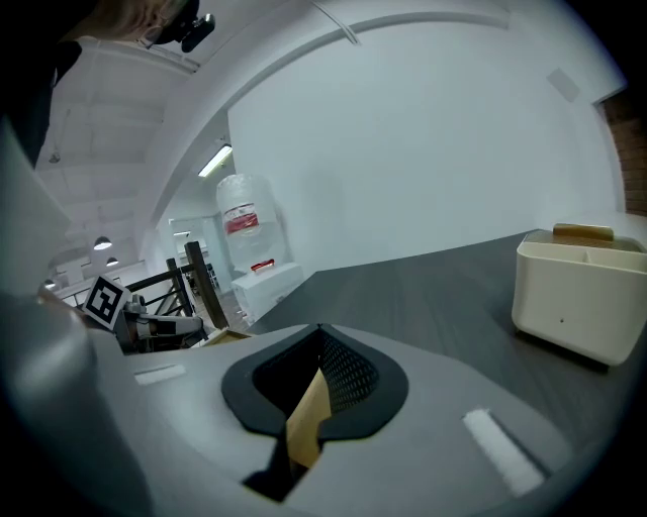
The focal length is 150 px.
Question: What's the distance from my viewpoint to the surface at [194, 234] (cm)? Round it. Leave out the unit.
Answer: 363

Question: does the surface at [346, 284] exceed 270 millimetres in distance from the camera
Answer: Yes

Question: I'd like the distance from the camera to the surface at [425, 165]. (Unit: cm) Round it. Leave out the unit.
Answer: 49

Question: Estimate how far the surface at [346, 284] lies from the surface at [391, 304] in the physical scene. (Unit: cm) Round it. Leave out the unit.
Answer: 21

